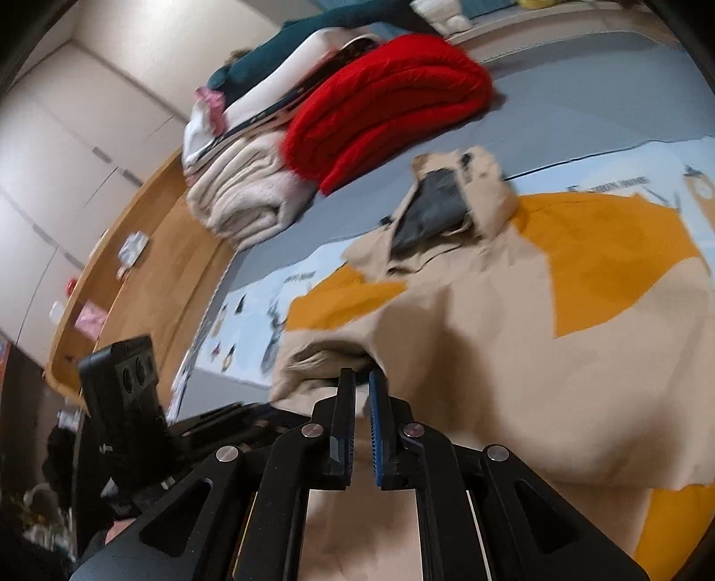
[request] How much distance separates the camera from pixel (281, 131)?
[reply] ~722 mm
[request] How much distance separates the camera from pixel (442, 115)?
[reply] ~493 mm
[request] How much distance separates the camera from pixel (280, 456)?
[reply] ~63 mm
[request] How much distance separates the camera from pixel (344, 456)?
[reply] ~70 mm
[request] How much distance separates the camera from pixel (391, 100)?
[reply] ~488 mm
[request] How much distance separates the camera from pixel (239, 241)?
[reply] ~1101 mm
